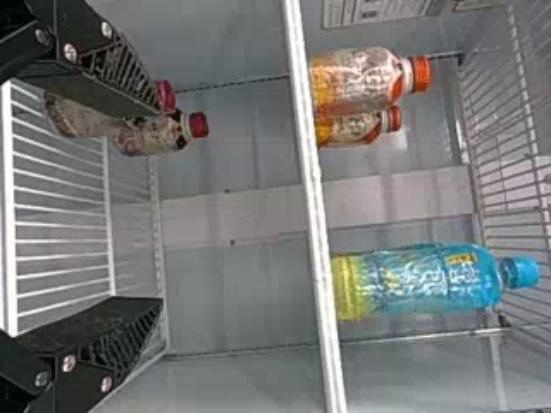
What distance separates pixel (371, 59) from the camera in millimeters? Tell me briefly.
The range from the camera to pixel (371, 59) is 370 mm.
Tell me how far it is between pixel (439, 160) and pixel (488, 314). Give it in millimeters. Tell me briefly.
Going straight from pixel (439, 160) to pixel (488, 314) covers 270 mm.
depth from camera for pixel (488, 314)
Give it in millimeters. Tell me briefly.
From the viewpoint of this photo, pixel (488, 314) is 603 mm away.
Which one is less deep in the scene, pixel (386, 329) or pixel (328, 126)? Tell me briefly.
Of pixel (386, 329) and pixel (328, 126), the shallower in depth is pixel (328, 126).
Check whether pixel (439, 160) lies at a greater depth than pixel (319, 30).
yes
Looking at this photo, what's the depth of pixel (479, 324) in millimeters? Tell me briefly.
Pixel (479, 324) sits 600 mm from the camera.
